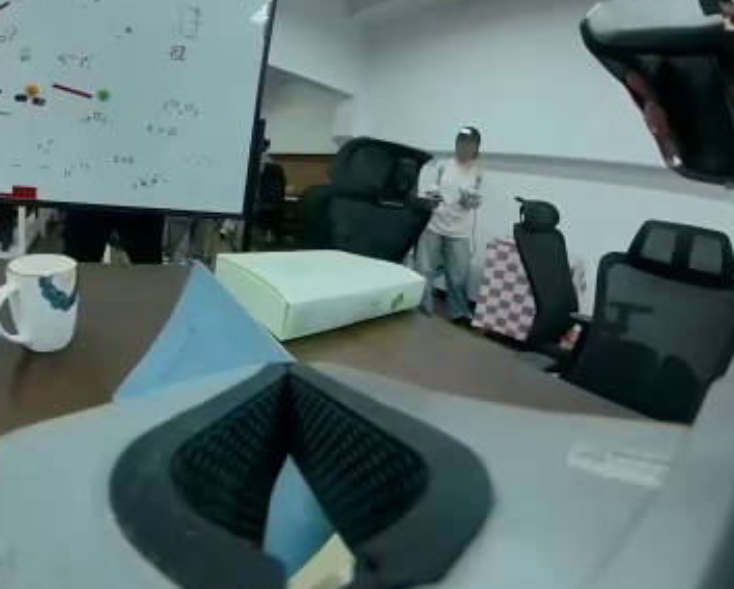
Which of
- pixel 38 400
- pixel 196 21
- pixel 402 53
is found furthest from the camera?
pixel 402 53

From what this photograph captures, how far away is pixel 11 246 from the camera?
4.731 feet

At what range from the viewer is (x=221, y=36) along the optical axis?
62.7cm

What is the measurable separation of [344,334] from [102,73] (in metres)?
0.830

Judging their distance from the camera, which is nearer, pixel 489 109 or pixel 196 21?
pixel 196 21

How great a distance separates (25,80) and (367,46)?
12.891 ft

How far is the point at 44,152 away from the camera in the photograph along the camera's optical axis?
434mm

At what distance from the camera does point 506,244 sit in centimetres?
228.1

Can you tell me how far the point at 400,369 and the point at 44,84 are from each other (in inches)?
37.58

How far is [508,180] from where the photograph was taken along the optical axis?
107.78 inches

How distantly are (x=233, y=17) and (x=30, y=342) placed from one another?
97.1cm

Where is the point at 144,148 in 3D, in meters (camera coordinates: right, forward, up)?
(-0.569, 0.612, 0.363)

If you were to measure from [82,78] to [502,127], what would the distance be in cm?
305.2

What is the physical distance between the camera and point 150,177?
65.5 cm

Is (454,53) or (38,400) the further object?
(454,53)

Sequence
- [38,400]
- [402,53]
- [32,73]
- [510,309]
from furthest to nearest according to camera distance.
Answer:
[402,53] > [510,309] > [32,73] > [38,400]

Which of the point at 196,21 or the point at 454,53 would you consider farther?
the point at 454,53

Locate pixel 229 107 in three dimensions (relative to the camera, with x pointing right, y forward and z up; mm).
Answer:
(-382, 737, 540)

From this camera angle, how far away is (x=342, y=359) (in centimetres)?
40.7

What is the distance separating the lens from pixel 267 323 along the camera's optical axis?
428 millimetres

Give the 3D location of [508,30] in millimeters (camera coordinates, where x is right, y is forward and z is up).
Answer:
(1488, 2269, 2288)

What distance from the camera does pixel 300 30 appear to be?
2.477 m

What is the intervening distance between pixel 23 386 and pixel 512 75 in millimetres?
3409
